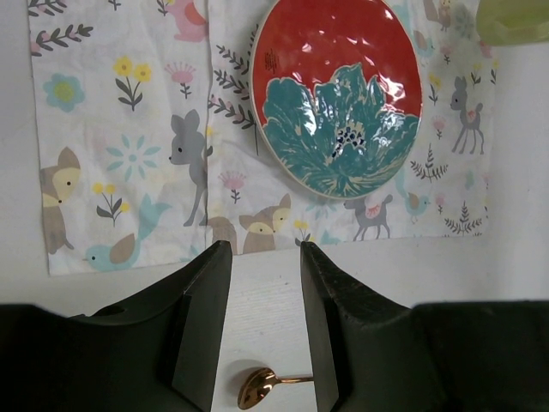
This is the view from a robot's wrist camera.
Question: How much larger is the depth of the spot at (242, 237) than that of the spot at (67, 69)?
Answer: 0.076 metres.

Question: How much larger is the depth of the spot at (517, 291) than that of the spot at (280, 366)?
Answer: 0.205 metres.

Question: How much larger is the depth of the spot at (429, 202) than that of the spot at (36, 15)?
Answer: 0.203 metres.

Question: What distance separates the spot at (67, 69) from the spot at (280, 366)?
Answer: 0.335 metres.

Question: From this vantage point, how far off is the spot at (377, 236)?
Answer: 0.404 metres.

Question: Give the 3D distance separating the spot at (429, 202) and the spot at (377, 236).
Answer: 0.096 metres.

